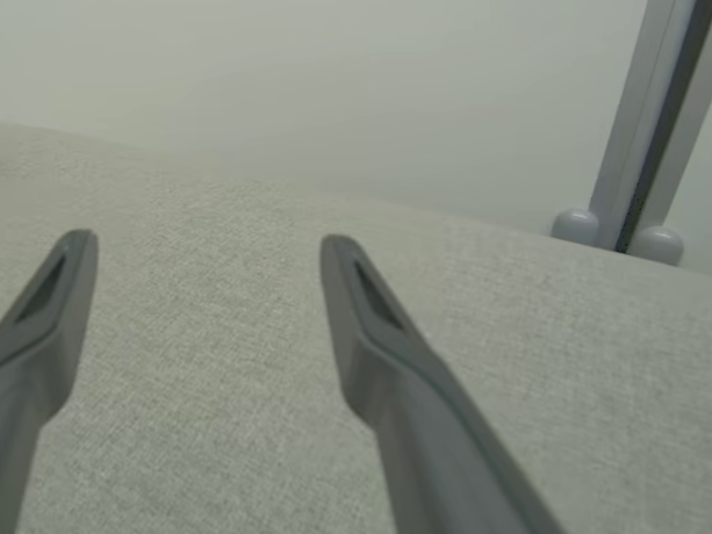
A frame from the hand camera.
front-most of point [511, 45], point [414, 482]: point [414, 482]
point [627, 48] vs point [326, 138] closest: point [627, 48]
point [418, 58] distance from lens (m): 0.598
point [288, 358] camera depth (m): 0.236
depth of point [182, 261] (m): 0.289
